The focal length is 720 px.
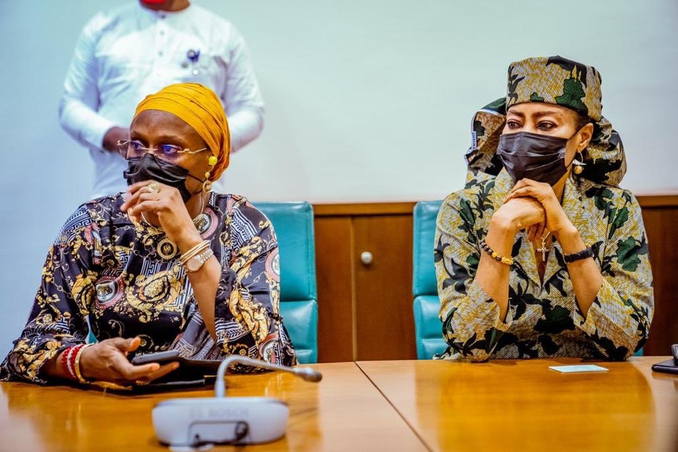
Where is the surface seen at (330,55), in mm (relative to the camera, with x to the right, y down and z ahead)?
(-36, -734, 3113)

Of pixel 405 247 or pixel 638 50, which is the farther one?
pixel 638 50

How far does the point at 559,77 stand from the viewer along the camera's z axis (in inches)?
73.0

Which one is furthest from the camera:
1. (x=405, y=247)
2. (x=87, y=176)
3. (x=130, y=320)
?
(x=87, y=176)

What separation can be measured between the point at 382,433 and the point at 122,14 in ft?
7.71

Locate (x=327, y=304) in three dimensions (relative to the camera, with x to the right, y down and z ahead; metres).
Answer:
(-0.04, 0.27, 2.47)

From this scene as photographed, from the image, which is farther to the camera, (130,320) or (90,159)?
(90,159)

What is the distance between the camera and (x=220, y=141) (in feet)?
6.16

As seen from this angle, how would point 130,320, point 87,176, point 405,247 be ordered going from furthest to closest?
point 87,176, point 405,247, point 130,320

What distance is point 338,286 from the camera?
2.48 meters

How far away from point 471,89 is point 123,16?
1.47 metres

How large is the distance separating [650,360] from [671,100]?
1899 mm

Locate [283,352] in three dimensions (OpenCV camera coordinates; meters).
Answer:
(-0.13, 0.29, 1.65)

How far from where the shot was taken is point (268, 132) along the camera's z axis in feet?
10.2

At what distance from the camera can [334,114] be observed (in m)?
3.11

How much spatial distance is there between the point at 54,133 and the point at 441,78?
1.66 m

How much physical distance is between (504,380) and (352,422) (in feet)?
1.39

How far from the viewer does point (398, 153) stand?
311 centimetres

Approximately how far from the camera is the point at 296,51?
10.2 feet

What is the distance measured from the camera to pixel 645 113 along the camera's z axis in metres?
3.15

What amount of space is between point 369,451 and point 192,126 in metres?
1.08

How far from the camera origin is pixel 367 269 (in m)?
2.51
